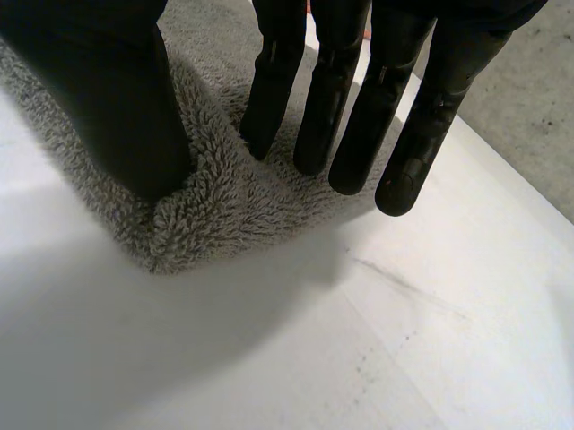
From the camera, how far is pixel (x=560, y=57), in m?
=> about 0.506 m
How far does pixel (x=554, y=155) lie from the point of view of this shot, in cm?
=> about 53.3 cm
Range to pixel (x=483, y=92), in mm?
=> about 575 mm
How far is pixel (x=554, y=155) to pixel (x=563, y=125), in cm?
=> about 4.4 cm
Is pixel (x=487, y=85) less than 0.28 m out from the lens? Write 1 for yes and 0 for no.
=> 0
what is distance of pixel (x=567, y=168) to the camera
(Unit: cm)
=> about 52.7 cm
